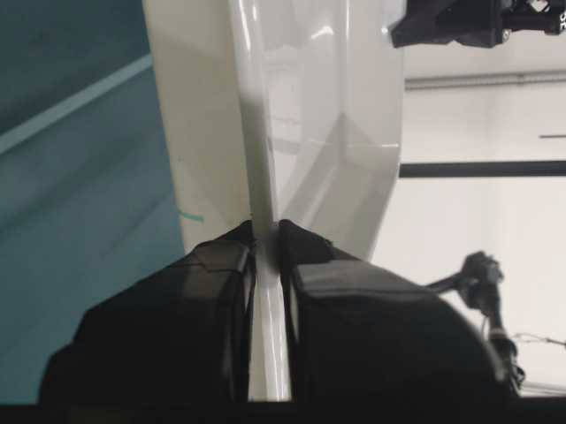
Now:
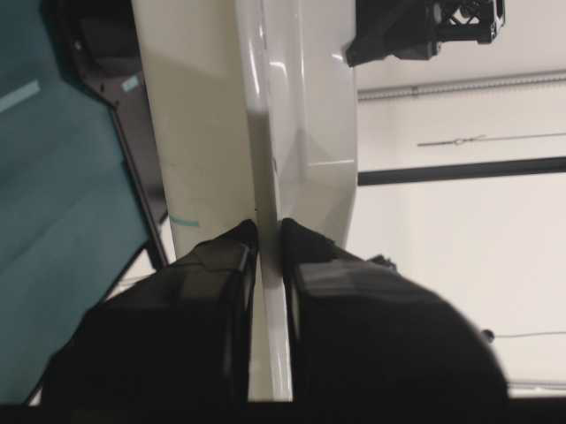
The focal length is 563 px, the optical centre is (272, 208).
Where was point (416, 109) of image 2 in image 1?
[520, 98]
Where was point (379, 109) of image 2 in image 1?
[479, 98]
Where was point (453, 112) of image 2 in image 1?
[560, 103]
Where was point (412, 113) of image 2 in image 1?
[515, 103]
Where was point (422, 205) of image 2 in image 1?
[518, 201]
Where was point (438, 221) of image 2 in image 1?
[534, 218]
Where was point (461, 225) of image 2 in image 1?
[559, 224]
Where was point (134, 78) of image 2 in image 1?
hidden
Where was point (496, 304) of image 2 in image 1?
out of view
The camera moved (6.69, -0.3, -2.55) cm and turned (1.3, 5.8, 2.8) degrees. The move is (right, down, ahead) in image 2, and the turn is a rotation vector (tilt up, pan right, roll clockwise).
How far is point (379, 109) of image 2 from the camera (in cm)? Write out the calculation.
Same point in image 1: (479, 98)
Lens distortion: small
Without the rotation = (479, 98) rotated by (-1.3, -5.8, -2.8) degrees = (411, 106)
Parallax in x = 411 − 379 = 32 px
Pixels from centre = 411 − 272 = 139 px
Depth = (focal length × move right − pixels from centre × move ahead) / parallax = (563 × 6.69 − 139 × (-2.55)) / 32 = (3766.47 − (-354.45)) / 32 = 4120.92 / 32 = 128.8 cm
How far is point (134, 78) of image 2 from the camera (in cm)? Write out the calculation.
Same point in image 1: hidden, so can't triangulate
Depth by eye ≈ 82.8 cm
